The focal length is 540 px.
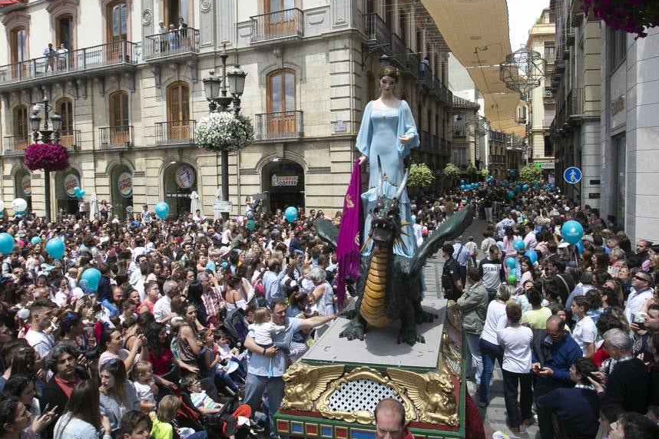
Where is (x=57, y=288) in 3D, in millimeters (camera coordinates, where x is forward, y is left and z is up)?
(9220, 4618, -1159)

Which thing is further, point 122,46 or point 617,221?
point 122,46

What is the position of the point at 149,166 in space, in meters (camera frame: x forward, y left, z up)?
(23.04, 7.70, 2.27)

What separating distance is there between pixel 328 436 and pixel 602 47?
15.8 m

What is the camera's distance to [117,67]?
74.7ft

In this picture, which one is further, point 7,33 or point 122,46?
point 7,33

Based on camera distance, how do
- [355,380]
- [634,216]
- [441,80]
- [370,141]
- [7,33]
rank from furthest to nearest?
1. [441,80]
2. [7,33]
3. [634,216]
4. [370,141]
5. [355,380]

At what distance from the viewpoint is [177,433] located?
4884 mm

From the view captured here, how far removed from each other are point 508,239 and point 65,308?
932cm

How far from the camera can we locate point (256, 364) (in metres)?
5.97

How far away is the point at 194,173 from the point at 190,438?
18423 mm

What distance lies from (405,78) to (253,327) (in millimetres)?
21045

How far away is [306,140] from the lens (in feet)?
64.7

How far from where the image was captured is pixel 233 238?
44.8ft

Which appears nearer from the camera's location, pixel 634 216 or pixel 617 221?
pixel 634 216

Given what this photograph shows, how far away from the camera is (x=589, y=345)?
18.1 ft

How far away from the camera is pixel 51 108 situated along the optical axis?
23729 millimetres

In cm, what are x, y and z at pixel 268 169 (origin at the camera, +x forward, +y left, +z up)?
(2103, 238, 195)

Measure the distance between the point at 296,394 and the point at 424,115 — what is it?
26.6 metres

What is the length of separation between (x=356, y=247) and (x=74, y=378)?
8.82 feet

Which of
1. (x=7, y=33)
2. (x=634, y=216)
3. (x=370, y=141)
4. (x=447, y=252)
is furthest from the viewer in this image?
(x=7, y=33)

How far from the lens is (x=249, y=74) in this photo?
2042 cm

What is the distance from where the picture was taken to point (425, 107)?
96.8ft
